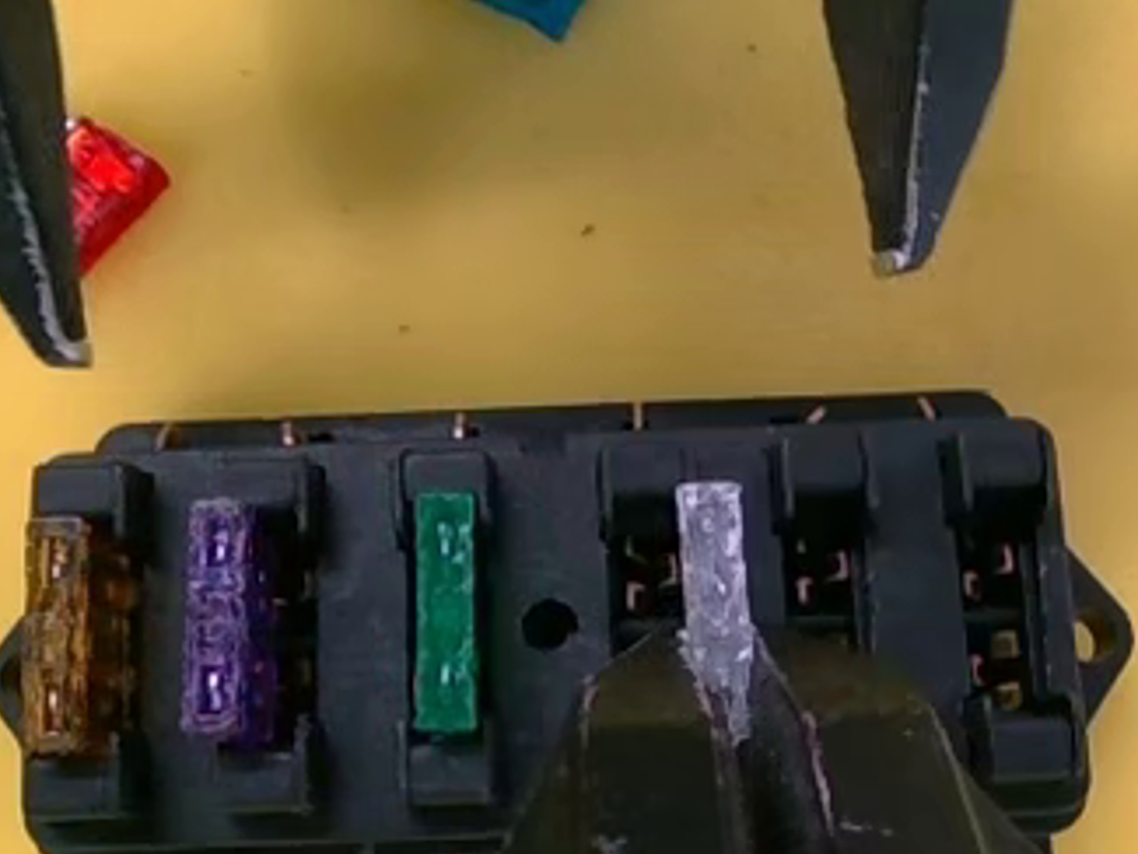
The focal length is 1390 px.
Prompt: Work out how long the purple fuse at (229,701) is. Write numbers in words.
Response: twenty millimetres

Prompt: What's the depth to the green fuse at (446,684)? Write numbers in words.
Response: one hundred eleven millimetres

